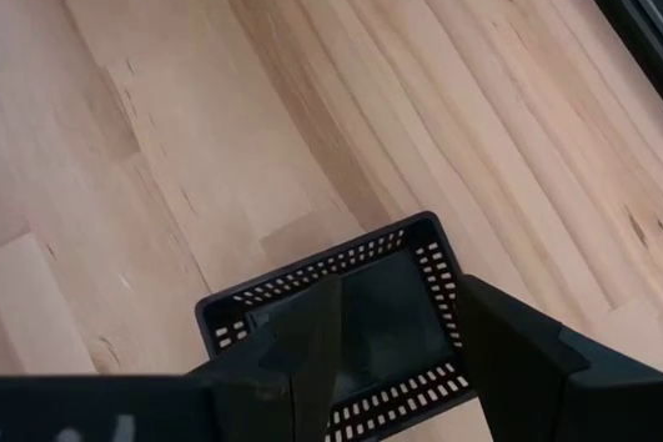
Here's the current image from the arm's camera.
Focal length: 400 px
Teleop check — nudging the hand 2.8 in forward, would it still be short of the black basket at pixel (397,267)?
Yes.
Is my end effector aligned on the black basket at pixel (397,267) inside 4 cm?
No.
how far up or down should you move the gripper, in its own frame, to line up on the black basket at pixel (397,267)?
3.2 in down.
